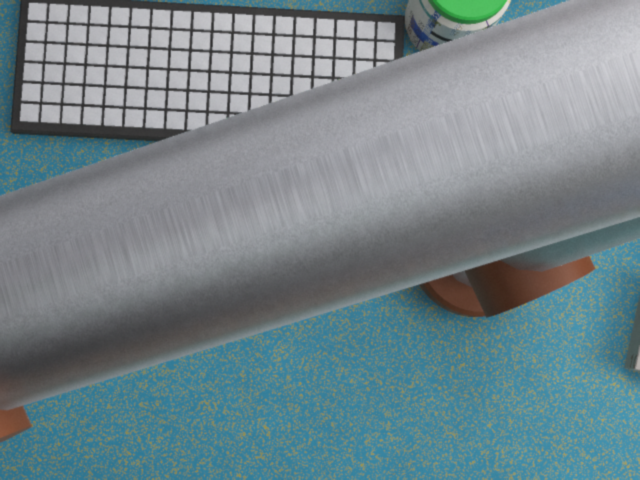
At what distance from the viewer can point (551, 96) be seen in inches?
10.73

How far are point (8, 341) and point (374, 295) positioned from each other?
0.372 feet

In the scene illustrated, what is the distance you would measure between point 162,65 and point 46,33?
0.366ft

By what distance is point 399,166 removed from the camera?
0.916 ft

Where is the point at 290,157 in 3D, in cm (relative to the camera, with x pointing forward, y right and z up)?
(28.6, -0.9, 2.4)

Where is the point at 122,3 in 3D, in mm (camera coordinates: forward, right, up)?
(917, -183, 220)

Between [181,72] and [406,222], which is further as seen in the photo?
[181,72]

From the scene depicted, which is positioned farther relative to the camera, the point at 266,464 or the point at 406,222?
the point at 266,464

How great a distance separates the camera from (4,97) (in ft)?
3.02

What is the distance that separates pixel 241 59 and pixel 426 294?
27.6cm

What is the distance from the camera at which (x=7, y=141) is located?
3.002ft

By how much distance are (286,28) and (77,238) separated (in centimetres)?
65.4

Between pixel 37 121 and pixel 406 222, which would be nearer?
pixel 406 222

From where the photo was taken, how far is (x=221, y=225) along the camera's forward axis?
288 millimetres

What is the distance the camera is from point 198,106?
2.976ft

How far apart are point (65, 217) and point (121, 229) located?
0.066 ft

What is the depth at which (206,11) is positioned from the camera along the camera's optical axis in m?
0.92

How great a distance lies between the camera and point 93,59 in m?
0.91

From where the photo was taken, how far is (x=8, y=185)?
2.989 feet

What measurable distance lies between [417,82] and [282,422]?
2.136ft

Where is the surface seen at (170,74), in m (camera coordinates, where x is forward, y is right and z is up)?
(0.909, -0.138, 0.152)
